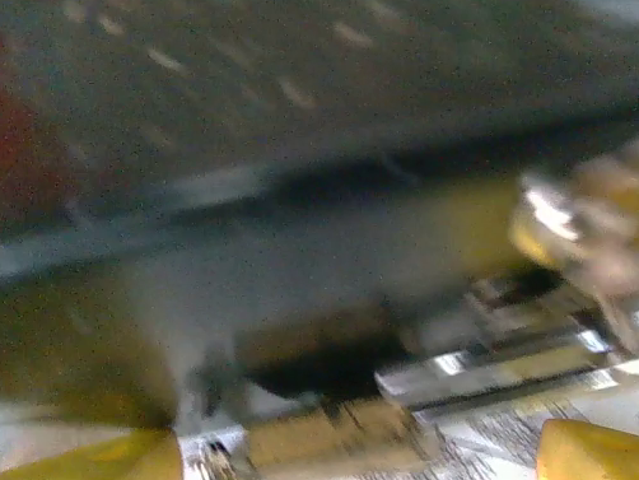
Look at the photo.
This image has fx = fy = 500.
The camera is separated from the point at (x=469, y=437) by 9.5 centimeters.
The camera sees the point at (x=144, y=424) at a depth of 8.0 centimeters.
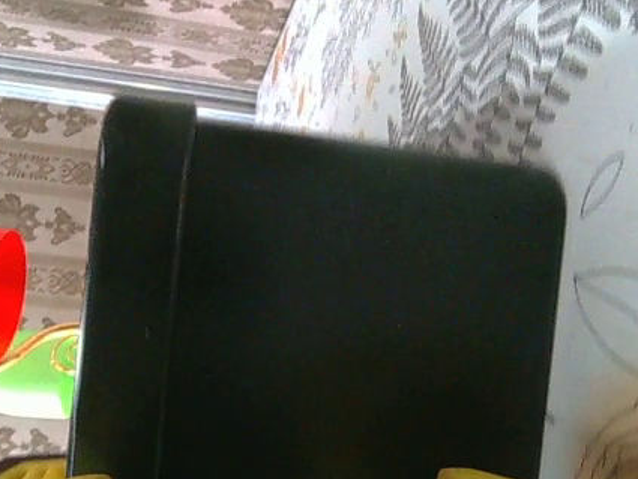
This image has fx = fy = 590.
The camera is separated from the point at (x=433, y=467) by 10.3 centimeters.
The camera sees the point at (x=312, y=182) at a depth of 10.1 centimeters.
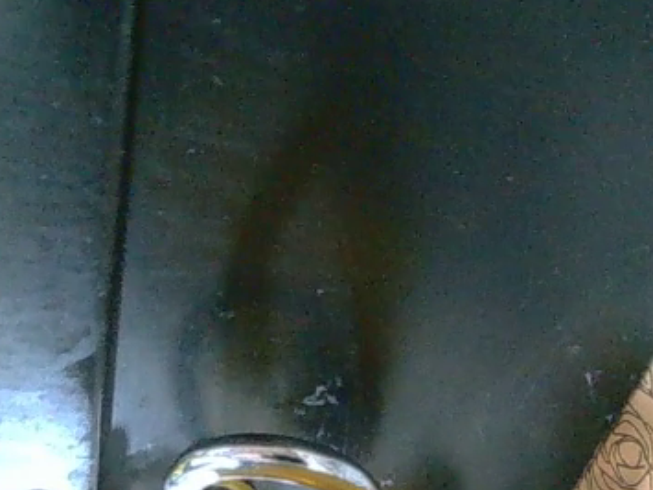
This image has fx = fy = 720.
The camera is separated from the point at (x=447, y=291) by 8.2 centimeters.
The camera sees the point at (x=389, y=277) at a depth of 8.0 centimeters.
